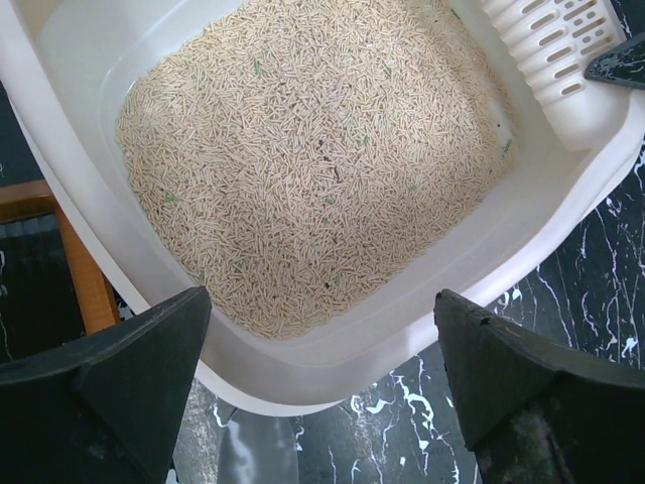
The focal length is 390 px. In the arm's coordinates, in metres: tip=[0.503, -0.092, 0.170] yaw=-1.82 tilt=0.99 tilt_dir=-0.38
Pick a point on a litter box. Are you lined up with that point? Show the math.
Litter box: at (73, 54)
Where the gripper would land if lowered vertically: (282, 293)
Gap right in the picture ≈ -0.131 m
Gap up in the picture ≈ 0.138 m
Picture right, in the arm's axes = (cos(yaw), sin(yaw)) = (cos(-1.82), sin(-1.82)) = (-0.247, -0.969)
Picture up, in the arm's axes = (-sin(yaw), cos(yaw)) = (0.969, -0.247)
Move = gap right × picture right + gap up × picture up = -0.131 × (-0.247, -0.969) + 0.138 × (0.969, -0.247) = (0.166, 0.093) m
New position = tip + move = (0.503, -0.092) + (0.166, 0.093) = (0.669, 0.001) m
Distance to move = √(0.166² + 0.093²) = 0.190 m
Lined up (within 0.02 m)? 0.190 ≥ 0.02, so no
